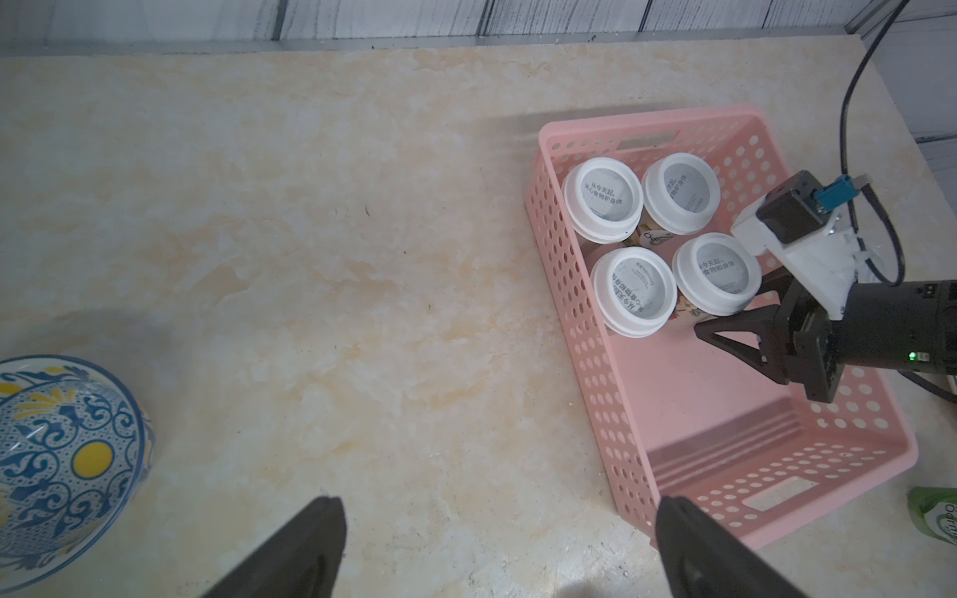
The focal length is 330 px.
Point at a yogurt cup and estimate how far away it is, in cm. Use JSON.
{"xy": [633, 279], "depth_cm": 27.6}
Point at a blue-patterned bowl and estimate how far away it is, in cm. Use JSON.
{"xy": [94, 422], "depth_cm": 23.4}
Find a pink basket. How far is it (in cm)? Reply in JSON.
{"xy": [719, 437], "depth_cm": 33.1}
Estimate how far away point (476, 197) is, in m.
0.346
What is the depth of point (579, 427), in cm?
31.0
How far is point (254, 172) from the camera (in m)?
0.309
